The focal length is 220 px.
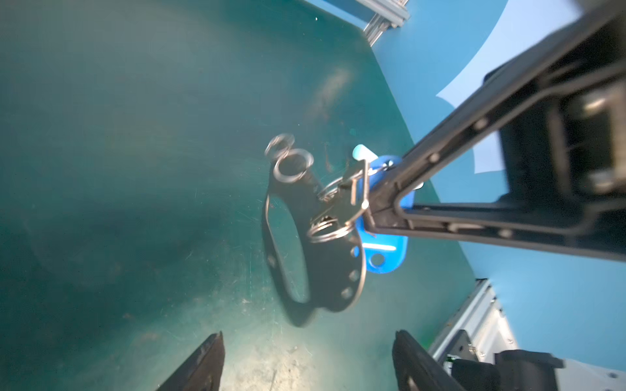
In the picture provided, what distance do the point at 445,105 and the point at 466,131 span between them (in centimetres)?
60.4

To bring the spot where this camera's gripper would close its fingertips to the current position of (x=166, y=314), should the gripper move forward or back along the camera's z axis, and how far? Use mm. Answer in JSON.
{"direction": "forward", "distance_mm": 100}

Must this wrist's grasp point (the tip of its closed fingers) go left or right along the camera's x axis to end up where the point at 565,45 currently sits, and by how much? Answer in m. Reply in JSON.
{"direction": "right", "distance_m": 0.063}

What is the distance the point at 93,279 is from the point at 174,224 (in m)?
0.070

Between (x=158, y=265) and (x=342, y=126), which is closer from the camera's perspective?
(x=158, y=265)

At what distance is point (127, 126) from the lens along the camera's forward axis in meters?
0.222

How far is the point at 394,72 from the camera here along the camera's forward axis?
2.001 ft

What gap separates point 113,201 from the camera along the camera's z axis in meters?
0.198

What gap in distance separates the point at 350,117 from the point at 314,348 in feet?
1.280

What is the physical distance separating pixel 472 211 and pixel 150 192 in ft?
0.837

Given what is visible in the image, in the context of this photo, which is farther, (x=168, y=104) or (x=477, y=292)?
(x=477, y=292)

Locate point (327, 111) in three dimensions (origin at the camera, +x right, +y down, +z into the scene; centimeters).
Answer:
(3.5, -18.2, 41.1)

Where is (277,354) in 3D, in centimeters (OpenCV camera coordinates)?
(-3.3, 13.9, 23.5)

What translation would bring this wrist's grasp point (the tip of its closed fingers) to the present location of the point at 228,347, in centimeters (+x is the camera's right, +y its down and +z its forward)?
(-7.7, 6.8, 11.8)

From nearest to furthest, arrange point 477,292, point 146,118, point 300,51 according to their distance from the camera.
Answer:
point 146,118
point 300,51
point 477,292

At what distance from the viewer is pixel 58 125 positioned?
0.194 meters

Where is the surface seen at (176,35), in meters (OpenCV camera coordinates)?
(-0.172, -0.220, 0.285)

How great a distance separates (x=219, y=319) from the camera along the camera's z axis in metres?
0.216

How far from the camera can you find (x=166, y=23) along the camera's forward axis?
0.281 meters

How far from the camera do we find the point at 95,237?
18.4cm

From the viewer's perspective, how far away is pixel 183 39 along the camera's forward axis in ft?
0.948

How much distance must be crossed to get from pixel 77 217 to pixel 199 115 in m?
0.156

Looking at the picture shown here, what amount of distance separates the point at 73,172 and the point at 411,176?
0.871 ft

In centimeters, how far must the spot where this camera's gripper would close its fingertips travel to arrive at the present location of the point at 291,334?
17.3

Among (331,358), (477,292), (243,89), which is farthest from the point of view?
(477,292)

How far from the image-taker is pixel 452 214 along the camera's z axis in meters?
0.074

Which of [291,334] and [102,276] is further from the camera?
[291,334]
